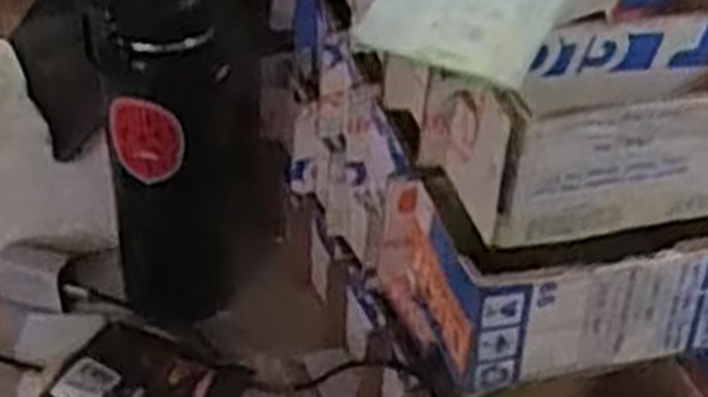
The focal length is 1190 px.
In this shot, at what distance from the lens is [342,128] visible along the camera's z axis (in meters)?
0.71

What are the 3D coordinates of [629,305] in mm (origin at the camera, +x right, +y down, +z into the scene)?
(134, 52, 569)

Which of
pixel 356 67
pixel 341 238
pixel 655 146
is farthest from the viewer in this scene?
pixel 341 238

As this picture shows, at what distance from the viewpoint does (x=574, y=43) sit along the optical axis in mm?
555

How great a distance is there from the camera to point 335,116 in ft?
2.35

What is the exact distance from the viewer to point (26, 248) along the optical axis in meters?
0.86

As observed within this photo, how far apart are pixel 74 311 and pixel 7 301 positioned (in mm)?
52

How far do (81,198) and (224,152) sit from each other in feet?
0.35

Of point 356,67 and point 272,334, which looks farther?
point 272,334

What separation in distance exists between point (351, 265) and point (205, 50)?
0.588 ft

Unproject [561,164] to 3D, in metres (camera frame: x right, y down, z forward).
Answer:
(0.090, -0.015, 0.514)

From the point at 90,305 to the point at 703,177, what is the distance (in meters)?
0.47

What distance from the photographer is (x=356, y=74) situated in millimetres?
685

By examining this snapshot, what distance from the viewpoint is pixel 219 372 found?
77.2 centimetres

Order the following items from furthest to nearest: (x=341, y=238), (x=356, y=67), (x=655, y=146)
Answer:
(x=341, y=238) → (x=356, y=67) → (x=655, y=146)

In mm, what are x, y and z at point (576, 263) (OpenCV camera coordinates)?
(105, 31, 553)

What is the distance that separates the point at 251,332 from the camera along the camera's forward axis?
2.801 ft

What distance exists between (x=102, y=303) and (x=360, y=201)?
232 mm

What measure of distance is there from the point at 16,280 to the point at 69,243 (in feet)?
0.15

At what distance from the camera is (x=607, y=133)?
0.51 meters

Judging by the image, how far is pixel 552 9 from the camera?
57.5cm

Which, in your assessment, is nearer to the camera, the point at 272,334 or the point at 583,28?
the point at 583,28

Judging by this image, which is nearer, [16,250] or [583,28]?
[583,28]
